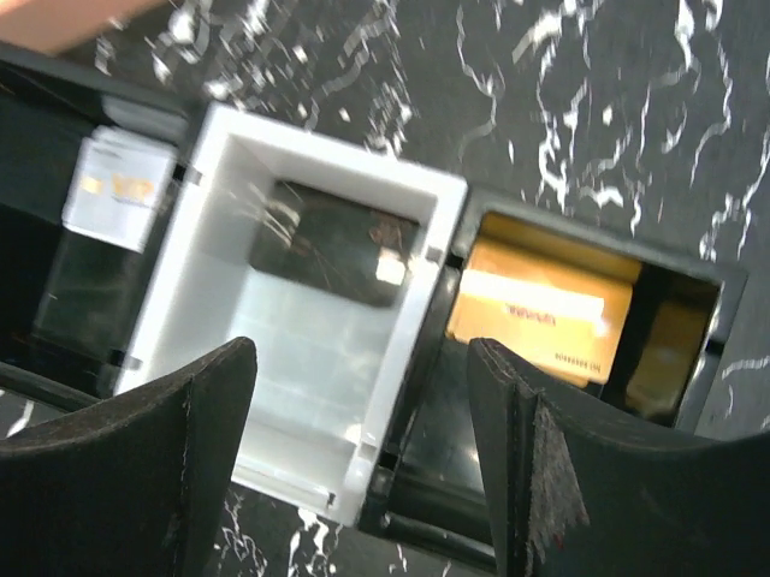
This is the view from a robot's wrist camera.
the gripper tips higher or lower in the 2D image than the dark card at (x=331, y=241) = Lower.
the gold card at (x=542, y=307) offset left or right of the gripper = Right by 9.2 centimetres.
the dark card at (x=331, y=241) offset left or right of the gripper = Left by 2.2 centimetres.
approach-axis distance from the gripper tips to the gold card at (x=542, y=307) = 7.1 centimetres.
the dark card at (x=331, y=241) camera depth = 27.8 centimetres.
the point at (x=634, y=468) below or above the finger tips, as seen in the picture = Below.
